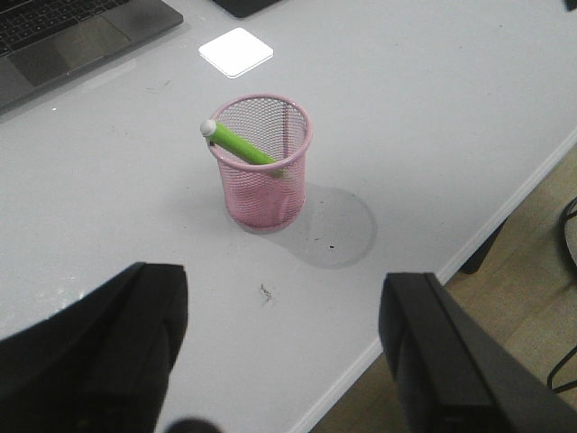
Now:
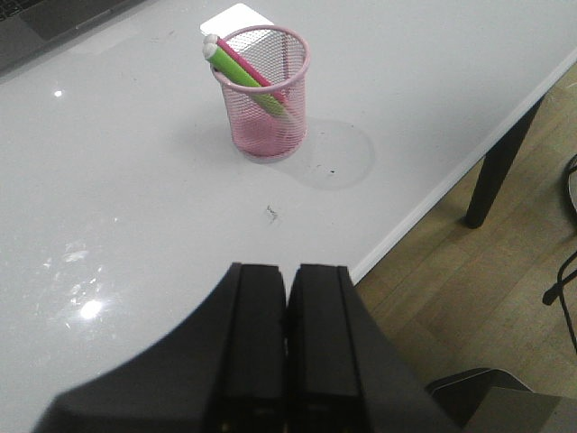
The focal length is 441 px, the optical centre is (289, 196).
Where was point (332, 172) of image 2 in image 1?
[331, 248]
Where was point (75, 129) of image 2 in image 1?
[59, 186]
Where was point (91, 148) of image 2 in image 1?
[75, 209]
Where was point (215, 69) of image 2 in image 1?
[210, 143]
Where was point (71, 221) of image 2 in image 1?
[47, 294]
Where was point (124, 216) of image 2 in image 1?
hidden
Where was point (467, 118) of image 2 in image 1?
[473, 193]
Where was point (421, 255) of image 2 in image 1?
hidden
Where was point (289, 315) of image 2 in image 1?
on the gripper
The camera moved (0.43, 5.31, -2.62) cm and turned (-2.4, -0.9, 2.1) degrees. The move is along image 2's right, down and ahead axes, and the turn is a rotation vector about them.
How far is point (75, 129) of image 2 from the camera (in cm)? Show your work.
Match in image 1: (59, 186)
Lens distortion: small
With the camera's turn undone = (59, 186) rotated by (2.4, 0.9, -2.1) degrees = (67, 176)
Parallax in y = 176 - 129 = 47 px
Pixels from centre = 176 - 196 = -20 px
Depth = (focal length * move down - pixels from centre * move ahead) / parallax = (441 * 5.31 - (-20) * (-2.62)) / 47 = (2341.71 - 52.4) / 47 = 2289.31 / 47 = 48.7 cm
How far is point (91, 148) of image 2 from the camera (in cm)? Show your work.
Match in image 1: (75, 209)
Lens distortion: small
With the camera's turn undone = (75, 209) rotated by (2.4, 0.9, -2.1) degrees = (84, 198)
Parallax in y = 198 - 148 = 50 px
Pixels from centre = 198 - 196 = 2 px
Depth = (focal length * move down - pixels from centre * move ahead) / parallax = (441 * 5.31 - 2 * (-2.62)) / 50 = (2341.71 - (-5.24)) / 50 = 2346.95 / 50 = 46.9 cm
